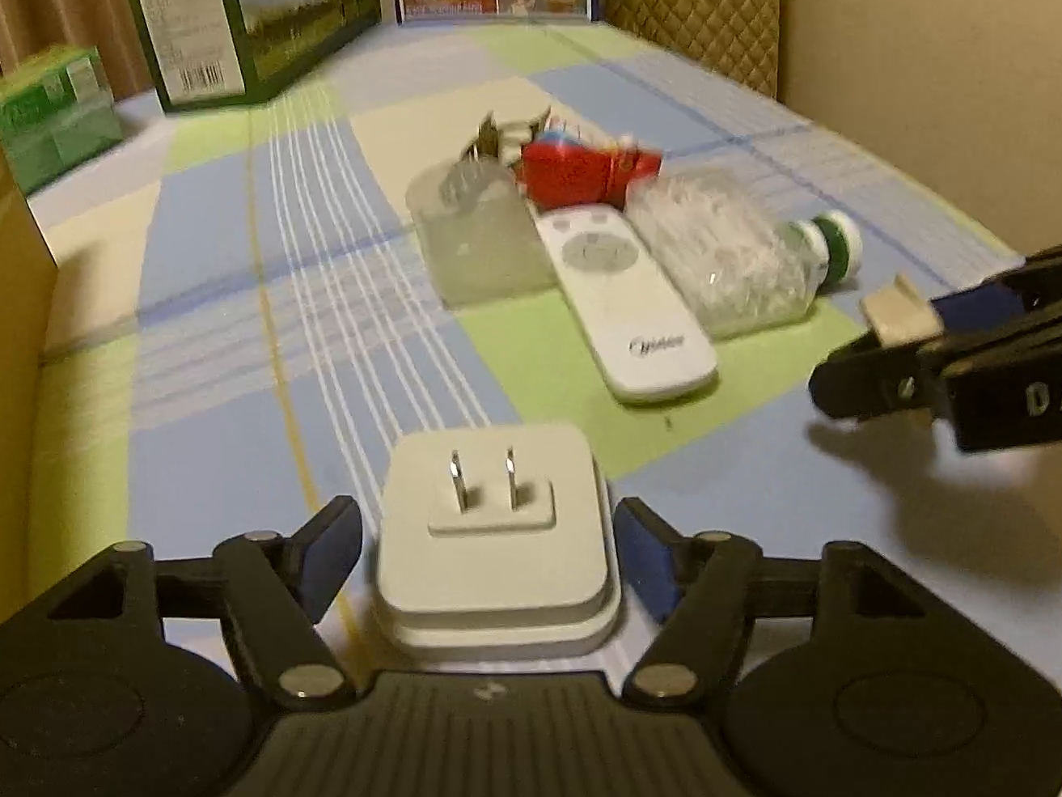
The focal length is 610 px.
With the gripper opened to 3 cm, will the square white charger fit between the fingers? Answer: no
